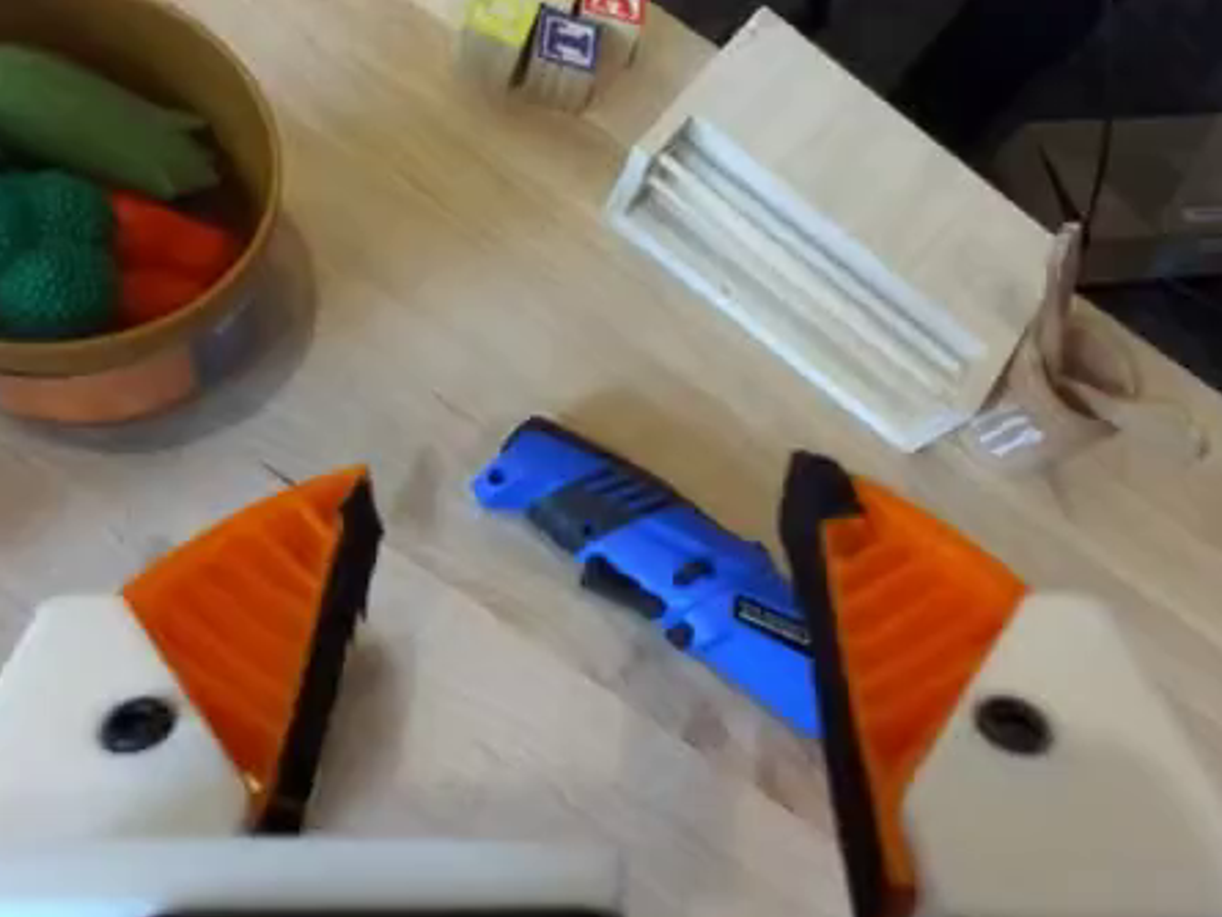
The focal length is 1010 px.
How much is the width of the pale wooden rack seen at <849, 234>?
around 13.7 centimeters
What size is the pale wooden rack seen at <849, 234> along its longest edge?
around 20.0 centimeters
Report the depth value at the screwdriver seen at <665, 566>.
around 40.4 centimeters
